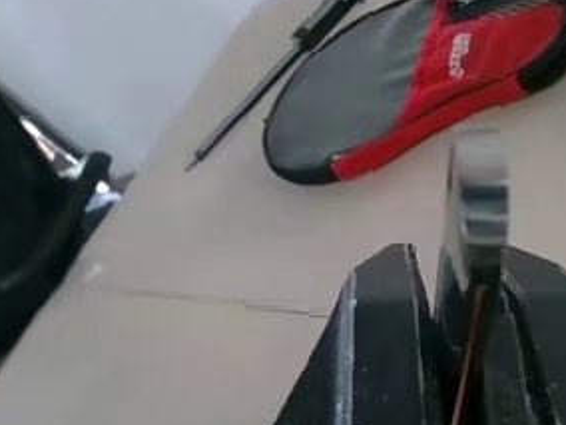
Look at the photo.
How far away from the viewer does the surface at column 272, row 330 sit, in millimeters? 480 millimeters.
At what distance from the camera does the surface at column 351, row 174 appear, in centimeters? 51.7 centimeters, roughly.
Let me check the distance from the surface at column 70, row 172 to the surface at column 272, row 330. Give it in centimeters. approx 73.9 centimeters
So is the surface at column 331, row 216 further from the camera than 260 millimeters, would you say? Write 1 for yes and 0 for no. 1
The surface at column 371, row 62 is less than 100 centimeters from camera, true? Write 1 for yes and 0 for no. 1
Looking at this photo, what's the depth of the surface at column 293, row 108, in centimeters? 60.4 centimeters from the camera.
